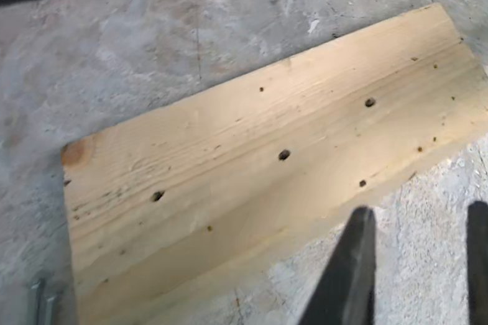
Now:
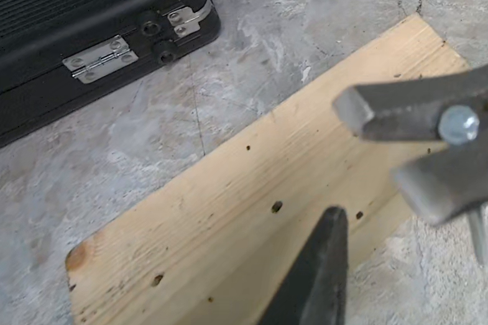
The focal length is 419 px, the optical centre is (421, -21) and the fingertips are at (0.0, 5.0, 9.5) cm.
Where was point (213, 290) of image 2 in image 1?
[213, 220]
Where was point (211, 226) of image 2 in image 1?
[217, 157]
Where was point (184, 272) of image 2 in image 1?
[185, 196]
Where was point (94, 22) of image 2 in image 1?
out of view
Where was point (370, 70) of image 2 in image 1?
[389, 46]
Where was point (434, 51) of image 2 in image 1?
[452, 45]
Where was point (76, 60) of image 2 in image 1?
out of view
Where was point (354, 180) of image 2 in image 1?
[361, 148]
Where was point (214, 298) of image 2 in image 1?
[213, 228]
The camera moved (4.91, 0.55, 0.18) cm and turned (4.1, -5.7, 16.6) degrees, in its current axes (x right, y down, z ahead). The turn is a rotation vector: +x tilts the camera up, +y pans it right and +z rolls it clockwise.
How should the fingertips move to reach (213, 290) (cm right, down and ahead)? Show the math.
Same point in image 1: (213, 220)
Lens distortion: small
With the camera's turn undone = (213, 220) rotated by (-4.1, 5.7, -16.6) degrees = (335, 297)
Parallax in x = 335 - 213 = 122 px
Pixels from centre = 335 - 421 = -86 px
Depth = (focal length * move right - pixels from centre * move ahead) / parallax = (419 * 4.91 - (-86) * 0.18) / 122 = (2057.29 - (-15.48)) / 122 = 2072.77 / 122 = 17.0 cm
Right of the camera ≈ -8.5 cm
Down from the camera ≈ 11.9 cm
From the fingertips = (right, down, depth) - fingertips = (-8.5, 11.9, 17.0) - (0.0, 5.0, 9.5) = (-8.5, 6.9, 7.5) cm
Would closing now pinch that exact spot? no
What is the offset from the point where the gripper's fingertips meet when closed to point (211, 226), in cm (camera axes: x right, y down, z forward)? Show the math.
Same point in image 1: (217, 157)
Lens distortion: small
With the camera's turn undone = (217, 157) rotated by (-4.1, 5.7, -16.6) degrees = (322, 232)
Parallax in x = 322 - 211 = 111 px
Pixels from centre = 322 - 421 = -99 px
Depth = (focal length * move right - pixels from centre * move ahead) / parallax = (419 * 4.91 - (-99) * 0.18) / 111 = (2057.29 - (-17.82)) / 111 = 2075.11 / 111 = 18.7 cm
Right of the camera ≈ -9.4 cm
Down from the camera ≈ 10.3 cm
From the fingertips = (right, down, depth) - fingertips = (-9.4, 10.3, 18.7) - (0.0, 5.0, 9.5) = (-9.4, 5.3, 9.2) cm
Would closing now pinch that exact spot? no
